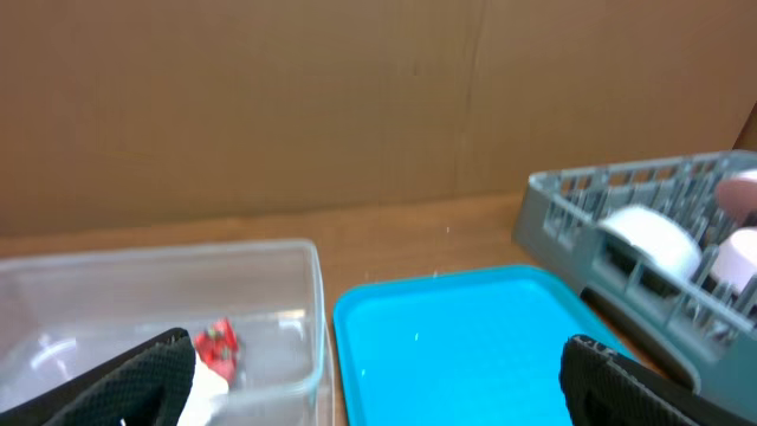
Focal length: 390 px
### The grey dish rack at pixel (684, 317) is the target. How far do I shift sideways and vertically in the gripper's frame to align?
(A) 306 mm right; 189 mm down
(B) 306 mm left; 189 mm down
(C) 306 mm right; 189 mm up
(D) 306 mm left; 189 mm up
(A) 306 mm right; 189 mm down

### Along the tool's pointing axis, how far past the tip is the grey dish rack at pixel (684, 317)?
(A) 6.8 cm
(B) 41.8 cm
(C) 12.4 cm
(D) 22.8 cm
(D) 22.8 cm

